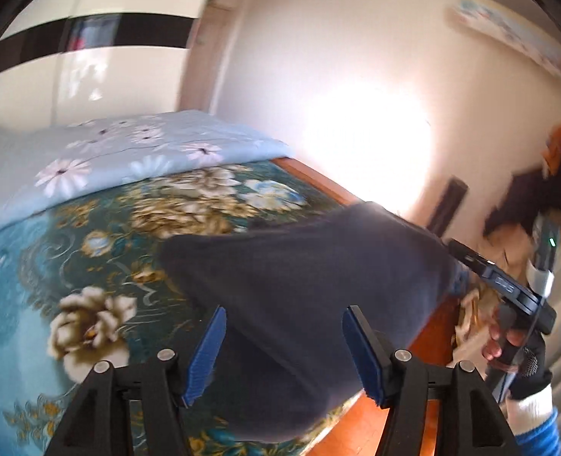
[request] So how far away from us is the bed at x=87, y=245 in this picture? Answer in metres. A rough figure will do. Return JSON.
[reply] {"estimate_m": 0.35}
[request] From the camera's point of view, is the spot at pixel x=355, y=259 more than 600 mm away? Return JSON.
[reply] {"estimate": false}
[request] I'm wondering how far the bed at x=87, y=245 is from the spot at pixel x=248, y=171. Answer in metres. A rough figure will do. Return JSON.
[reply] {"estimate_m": 0.54}
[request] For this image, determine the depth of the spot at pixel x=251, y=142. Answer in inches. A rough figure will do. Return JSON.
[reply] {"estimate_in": 33}
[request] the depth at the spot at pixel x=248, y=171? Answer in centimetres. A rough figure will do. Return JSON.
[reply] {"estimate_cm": 76}
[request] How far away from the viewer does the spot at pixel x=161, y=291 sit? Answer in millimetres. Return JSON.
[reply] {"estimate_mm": 323}
